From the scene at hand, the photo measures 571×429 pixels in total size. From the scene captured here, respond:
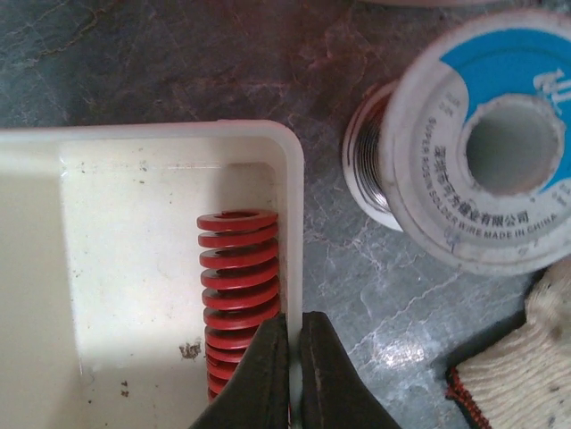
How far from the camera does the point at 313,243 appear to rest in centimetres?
15.3

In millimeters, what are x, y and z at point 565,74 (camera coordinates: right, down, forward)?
(70, -34, 84)

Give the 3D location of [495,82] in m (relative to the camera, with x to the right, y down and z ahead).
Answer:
(0.053, -0.032, 0.085)

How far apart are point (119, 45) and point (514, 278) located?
0.196 metres

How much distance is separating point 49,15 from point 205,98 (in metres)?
0.071

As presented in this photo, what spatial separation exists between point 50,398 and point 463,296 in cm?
17.6

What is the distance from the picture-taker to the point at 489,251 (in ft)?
0.298

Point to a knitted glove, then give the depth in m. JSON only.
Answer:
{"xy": [525, 366], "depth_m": 0.149}

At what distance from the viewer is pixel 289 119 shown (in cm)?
14.7

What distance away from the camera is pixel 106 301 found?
0.152 meters

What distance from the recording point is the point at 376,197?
0.474 ft

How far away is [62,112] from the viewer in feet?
0.486

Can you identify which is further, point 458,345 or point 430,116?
point 458,345

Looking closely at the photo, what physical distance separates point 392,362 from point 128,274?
12.4cm

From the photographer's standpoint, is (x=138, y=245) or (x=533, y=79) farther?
(x=138, y=245)

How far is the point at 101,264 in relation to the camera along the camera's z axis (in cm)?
15.0

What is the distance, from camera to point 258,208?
0.474 feet

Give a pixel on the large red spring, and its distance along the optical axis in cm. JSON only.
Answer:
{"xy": [236, 277], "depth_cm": 12.3}

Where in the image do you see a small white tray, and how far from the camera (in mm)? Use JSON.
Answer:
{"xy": [134, 232], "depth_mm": 148}
